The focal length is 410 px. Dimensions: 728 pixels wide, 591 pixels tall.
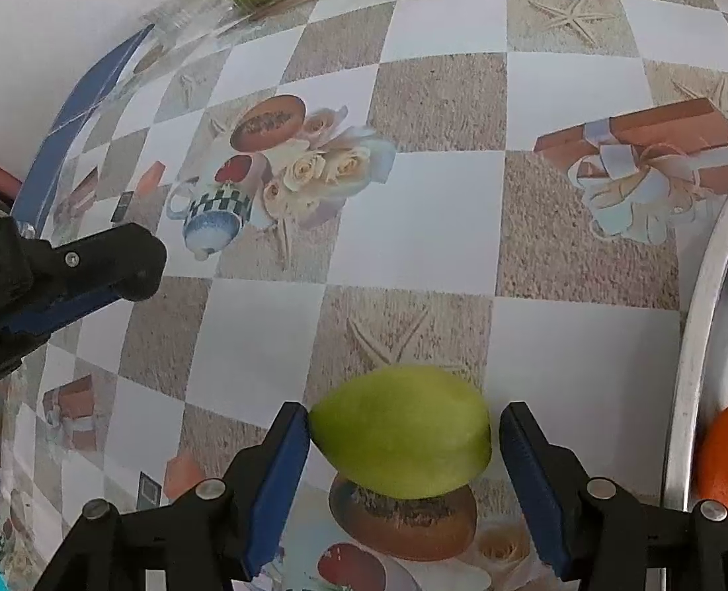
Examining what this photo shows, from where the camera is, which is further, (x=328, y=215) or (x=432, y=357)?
(x=328, y=215)

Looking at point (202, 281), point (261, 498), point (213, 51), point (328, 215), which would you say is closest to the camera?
point (261, 498)

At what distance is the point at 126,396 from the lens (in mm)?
196

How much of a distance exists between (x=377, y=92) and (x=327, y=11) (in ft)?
0.36

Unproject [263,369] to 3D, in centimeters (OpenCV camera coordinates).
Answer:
(-4.2, 3.0, 16.3)

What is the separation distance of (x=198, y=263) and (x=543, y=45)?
0.20 metres

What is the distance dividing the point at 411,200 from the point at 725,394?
13.7 centimetres

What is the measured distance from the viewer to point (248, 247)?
0.614ft

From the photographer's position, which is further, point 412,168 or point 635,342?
point 412,168

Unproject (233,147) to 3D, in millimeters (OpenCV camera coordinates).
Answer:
(-78, -86, 218)

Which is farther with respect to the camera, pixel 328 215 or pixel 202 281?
pixel 202 281

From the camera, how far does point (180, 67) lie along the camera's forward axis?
28.7cm

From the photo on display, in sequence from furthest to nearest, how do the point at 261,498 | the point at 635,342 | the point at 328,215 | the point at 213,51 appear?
1. the point at 213,51
2. the point at 328,215
3. the point at 635,342
4. the point at 261,498

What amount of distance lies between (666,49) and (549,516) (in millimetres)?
206

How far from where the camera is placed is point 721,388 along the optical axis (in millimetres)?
87

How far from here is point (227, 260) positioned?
19.1 cm

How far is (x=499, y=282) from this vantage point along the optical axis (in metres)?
0.13

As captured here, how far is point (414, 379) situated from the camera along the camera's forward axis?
11.1 cm

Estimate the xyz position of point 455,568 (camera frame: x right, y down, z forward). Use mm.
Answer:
(28, 90, 109)

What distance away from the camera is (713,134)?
4.36 inches

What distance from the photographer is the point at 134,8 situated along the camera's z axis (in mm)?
407

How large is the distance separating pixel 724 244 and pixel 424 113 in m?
0.13

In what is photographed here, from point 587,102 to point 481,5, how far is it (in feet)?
0.31
